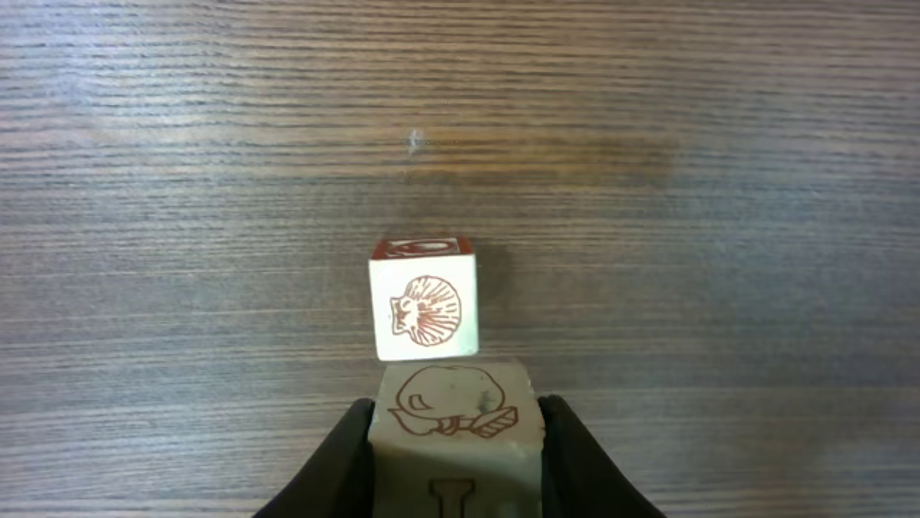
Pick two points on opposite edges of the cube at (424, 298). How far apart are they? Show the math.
Physical size ≈ 2.9 cm
Edges: (372, 301), (476, 296)
Apparent size = √((476 - 372)² + (301 - 296)²) = 104 px
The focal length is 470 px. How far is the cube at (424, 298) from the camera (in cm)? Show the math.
Depth = focal length × physical size / apparent size = 470 × 2.9 / 104 = 13.1 cm
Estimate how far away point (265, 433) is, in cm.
17.0
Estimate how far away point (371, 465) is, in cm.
7.8
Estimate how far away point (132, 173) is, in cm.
14.7
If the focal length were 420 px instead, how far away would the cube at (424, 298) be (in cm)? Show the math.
Depth = focal length × physical size / apparent size = 420 × 2.9 / 104 = 11.7 cm
